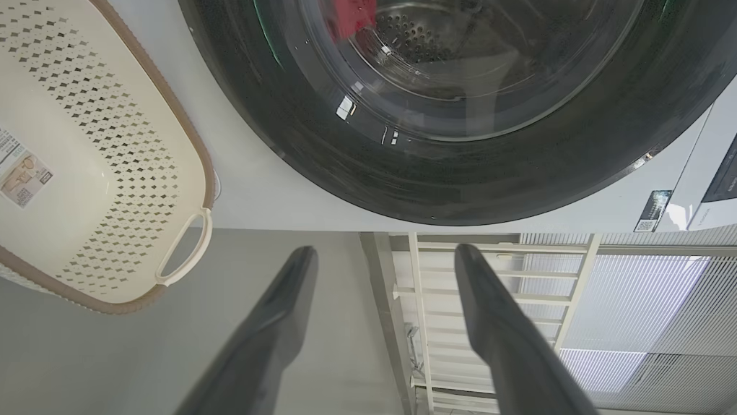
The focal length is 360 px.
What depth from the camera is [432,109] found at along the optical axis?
382mm

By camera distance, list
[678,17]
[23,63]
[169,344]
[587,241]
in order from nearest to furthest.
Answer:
1. [678,17]
2. [23,63]
3. [169,344]
4. [587,241]

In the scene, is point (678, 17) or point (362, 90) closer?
point (678, 17)

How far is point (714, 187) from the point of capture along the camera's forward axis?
0.369m

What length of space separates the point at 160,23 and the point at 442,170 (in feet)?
1.090

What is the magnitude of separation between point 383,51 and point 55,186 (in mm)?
408

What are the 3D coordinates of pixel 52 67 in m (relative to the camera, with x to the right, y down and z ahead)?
(-0.333, -0.147, 0.367)

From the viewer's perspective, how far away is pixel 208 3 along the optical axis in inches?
12.01

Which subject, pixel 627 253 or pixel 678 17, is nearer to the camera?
pixel 678 17

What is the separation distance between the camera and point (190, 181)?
0.463 metres

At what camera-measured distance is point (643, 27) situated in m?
0.266

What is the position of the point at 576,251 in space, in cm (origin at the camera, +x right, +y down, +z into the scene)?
(94.0, 20.2, 154.3)

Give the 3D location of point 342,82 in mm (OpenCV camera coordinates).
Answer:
(-28, -134, 378)

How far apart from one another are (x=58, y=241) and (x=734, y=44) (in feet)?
2.224

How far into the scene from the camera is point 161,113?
16.31 inches

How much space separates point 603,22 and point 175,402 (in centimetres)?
76.8

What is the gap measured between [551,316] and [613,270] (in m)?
0.406

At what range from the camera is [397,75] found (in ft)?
1.294

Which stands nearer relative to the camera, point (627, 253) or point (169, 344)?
point (169, 344)

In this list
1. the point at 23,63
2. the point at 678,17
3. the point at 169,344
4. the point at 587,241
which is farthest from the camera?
the point at 587,241

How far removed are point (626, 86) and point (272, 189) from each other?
1.354ft

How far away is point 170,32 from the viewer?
36.6 centimetres

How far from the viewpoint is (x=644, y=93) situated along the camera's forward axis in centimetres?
28.6
